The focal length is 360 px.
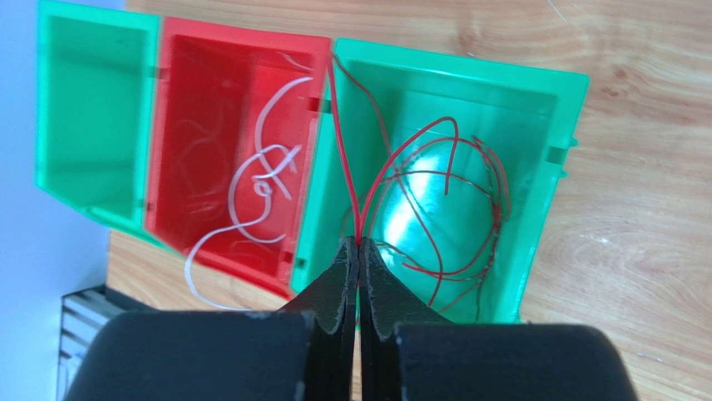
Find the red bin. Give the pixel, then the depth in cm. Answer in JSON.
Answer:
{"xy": [192, 99], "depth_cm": 25.0}

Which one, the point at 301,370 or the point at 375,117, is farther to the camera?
the point at 375,117

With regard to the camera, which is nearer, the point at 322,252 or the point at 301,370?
the point at 301,370

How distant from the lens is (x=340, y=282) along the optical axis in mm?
96

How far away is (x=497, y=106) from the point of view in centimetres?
22.7

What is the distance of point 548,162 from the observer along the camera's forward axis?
0.16 meters

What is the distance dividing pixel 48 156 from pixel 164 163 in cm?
10.8

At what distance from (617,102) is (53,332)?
1.944 ft

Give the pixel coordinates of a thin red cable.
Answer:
(447, 181)

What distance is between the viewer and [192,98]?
250mm

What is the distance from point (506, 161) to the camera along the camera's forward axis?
233mm

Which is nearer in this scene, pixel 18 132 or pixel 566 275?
pixel 566 275

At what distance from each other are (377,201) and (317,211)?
0.255ft

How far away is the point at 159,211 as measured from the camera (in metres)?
0.25

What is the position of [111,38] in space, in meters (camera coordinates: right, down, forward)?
(-0.192, -0.127, 0.274)

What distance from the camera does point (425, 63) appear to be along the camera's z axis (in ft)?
0.56

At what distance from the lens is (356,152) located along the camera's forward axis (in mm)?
229

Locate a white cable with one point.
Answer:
(271,176)

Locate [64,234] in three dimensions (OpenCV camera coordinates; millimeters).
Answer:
(-332, 34, 400)

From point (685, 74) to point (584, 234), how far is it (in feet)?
0.34
